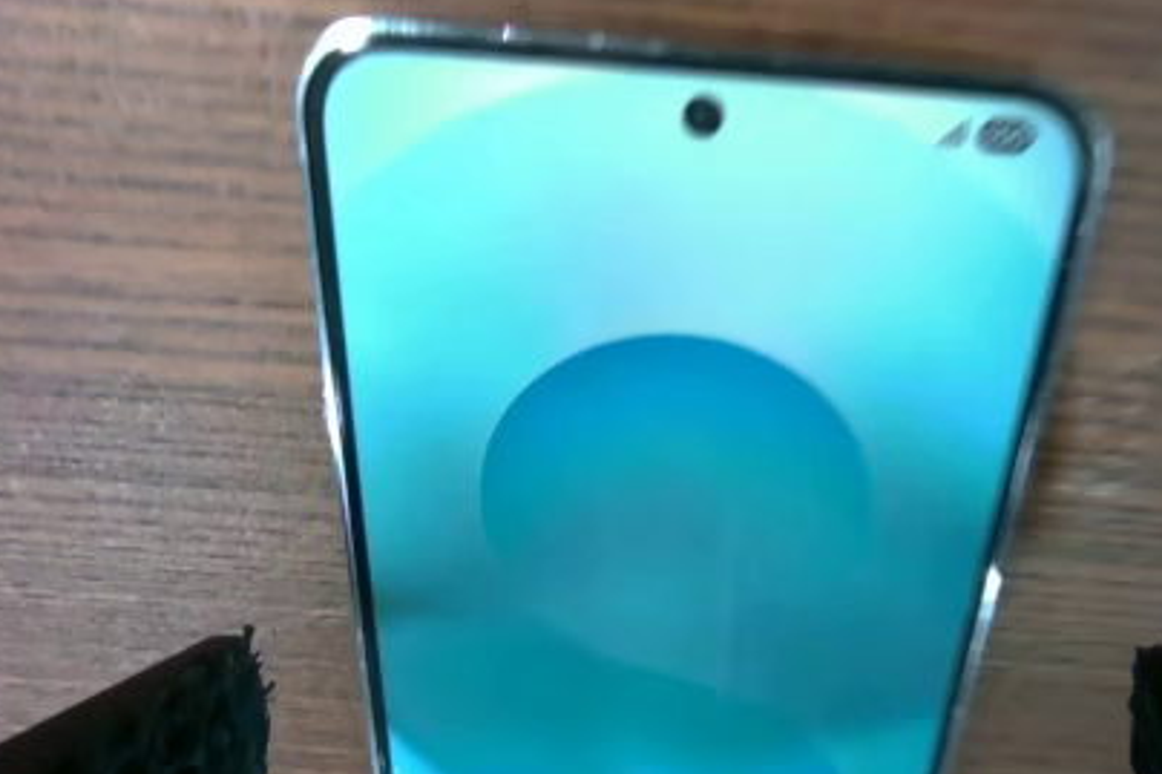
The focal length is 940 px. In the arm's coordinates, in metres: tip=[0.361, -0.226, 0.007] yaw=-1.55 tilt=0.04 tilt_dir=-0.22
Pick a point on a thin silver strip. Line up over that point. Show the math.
Thin silver strip: pixel (355, 33)
Where the gripper would land: (708, 620)
Error right in the image ≈ -0.033 m
Error up in the image ≈ 0.062 m
Image right, in the arm's axes = (cos(yaw), sin(yaw)) = (cos(-1.55), sin(-1.55)) = (0.021, -1.000)
Image up, in the arm's axes = (-sin(yaw), cos(yaw)) = (1.000, 0.021)
Move = error right × image right + error up × image up = -0.033 × (0.021, -1.000) + 0.062 × (1.000, 0.021) = (0.061, 0.034) m
Target = tip + move = (0.361, -0.226) + (0.061, 0.034) = (0.422, -0.192) m
Distance to move = √(0.061² + 0.034²) = 0.070 m
Lined up before the move (within 0.02 m)? 0.070 ≥ 0.02, so no
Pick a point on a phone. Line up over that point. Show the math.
Phone: pixel (700, 266)
Where the gripper would land: (708, 620)
Error right in the image ≈ -0.001 m
Error up in the image ≈ 0.042 m
Image right, in the arm's axes = (cos(yaw), sin(yaw)) = (cos(-1.55), sin(-1.55)) = (0.021, -1.000)
Image up, in the arm's axes = (-sin(yaw), cos(yaw)) = (1.000, 0.021)
Move = error right × image right + error up × image up = -0.001 × (0.021, -1.000) + 0.042 × (1.000, 0.021) = (0.042, 0.002) m
Target = tip + move = (0.361, -0.226) + (0.042, 0.002) = (0.403, -0.224) m
Distance to move = √(0.042² + 0.002²) = 0.042 m
Lined up before the move (within 0.02 m)? 0.042 ≥ 0.02, so no
